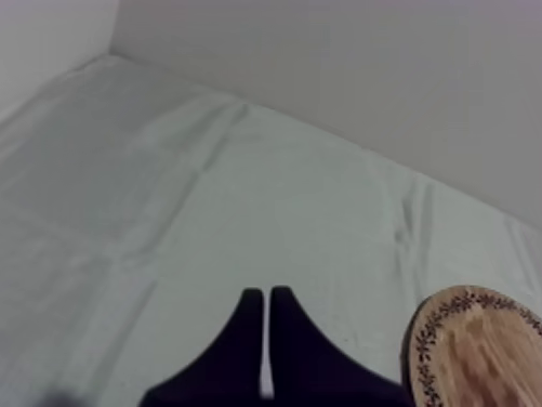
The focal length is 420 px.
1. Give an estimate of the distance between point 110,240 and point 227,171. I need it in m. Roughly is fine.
0.17 metres.
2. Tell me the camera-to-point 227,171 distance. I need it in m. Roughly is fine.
0.49 metres.
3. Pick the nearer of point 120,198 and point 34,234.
Point 34,234.
